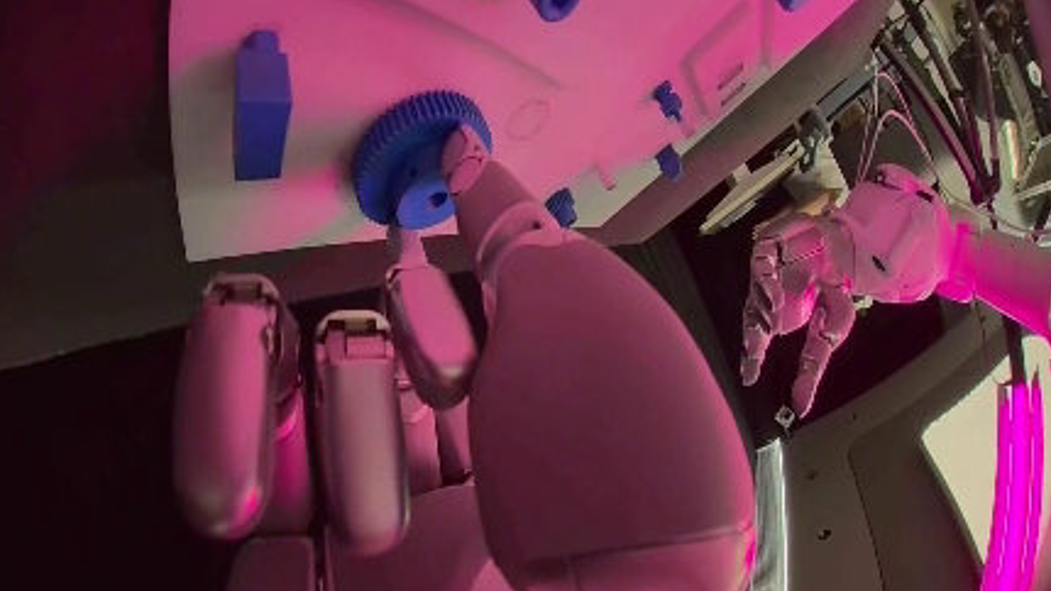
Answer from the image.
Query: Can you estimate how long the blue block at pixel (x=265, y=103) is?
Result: 0.031 metres
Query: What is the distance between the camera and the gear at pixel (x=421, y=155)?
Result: 0.115 metres
